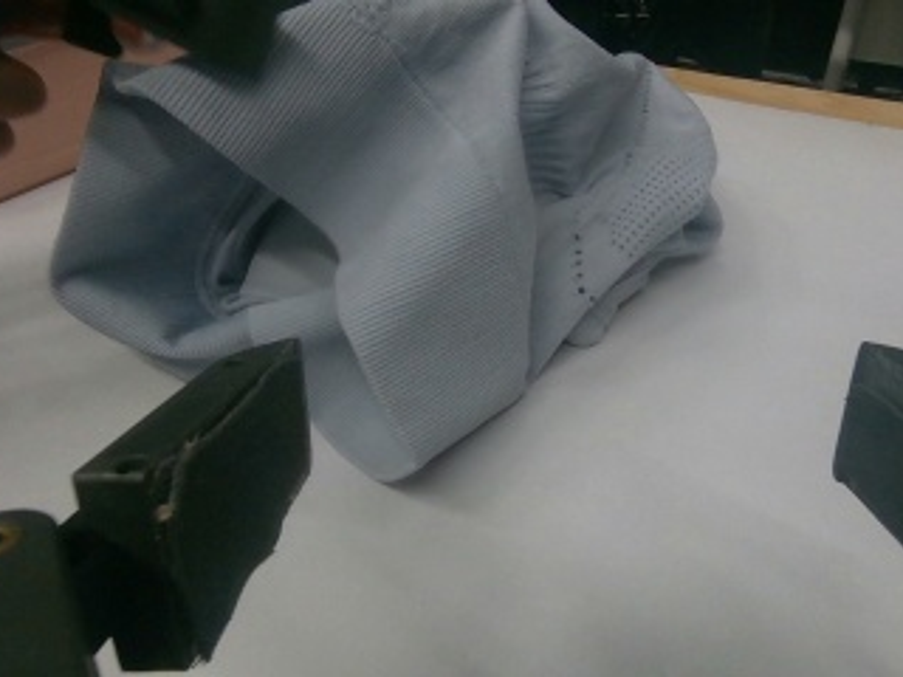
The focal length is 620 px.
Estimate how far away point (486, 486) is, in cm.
19.3
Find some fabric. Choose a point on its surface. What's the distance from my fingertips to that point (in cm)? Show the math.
Where the fingertips would meet: pixel (558, 373), depth ≈ 11.2 cm
Fabric: pixel (407, 204), depth ≈ 18.4 cm
Ahead = object depth − fingertip depth = 18.4 − 11.2 = 7.2 cm
Right of the fingertips ≈ -3.9 cm
Down from the fingertips ≈ -4.6 cm
Distance = √(ahead² + right² + down²) = √(7.2² + (-3.9)² + (-4.6)²) = 9.4 cm
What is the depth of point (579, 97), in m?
0.216
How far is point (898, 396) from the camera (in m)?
0.078
